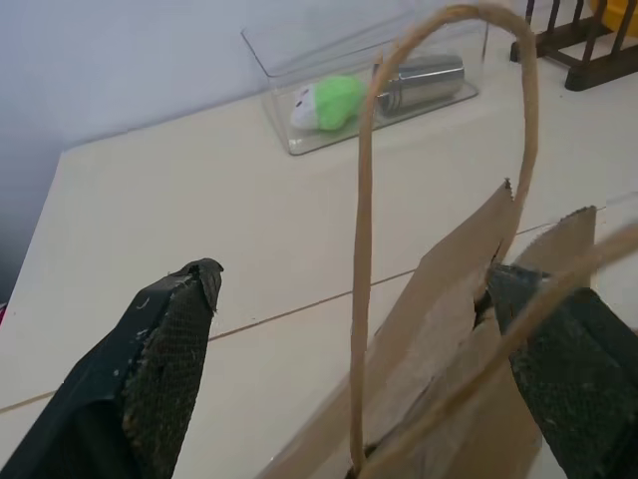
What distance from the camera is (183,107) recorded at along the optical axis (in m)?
0.596

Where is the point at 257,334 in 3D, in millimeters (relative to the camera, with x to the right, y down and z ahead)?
(-44, 68, 288)

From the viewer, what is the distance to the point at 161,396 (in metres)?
0.068

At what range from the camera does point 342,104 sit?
0.435m

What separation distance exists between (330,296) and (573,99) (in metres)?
0.356

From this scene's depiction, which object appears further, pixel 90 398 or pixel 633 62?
pixel 633 62

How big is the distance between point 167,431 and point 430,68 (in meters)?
0.463

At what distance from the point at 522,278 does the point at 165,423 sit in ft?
0.257

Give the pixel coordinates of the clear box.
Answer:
[369,85]

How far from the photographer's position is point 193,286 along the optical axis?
0.284 feet

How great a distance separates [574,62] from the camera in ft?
1.489

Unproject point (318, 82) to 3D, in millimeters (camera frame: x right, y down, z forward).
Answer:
(1, -171, 420)

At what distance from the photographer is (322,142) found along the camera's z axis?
0.447m

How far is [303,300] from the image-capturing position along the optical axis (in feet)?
0.986

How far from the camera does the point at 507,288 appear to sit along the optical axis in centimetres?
9.1

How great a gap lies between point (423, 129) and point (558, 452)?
0.401 meters

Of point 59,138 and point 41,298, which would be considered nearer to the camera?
point 41,298

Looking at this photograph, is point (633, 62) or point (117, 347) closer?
point (117, 347)

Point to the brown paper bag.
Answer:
(449,330)
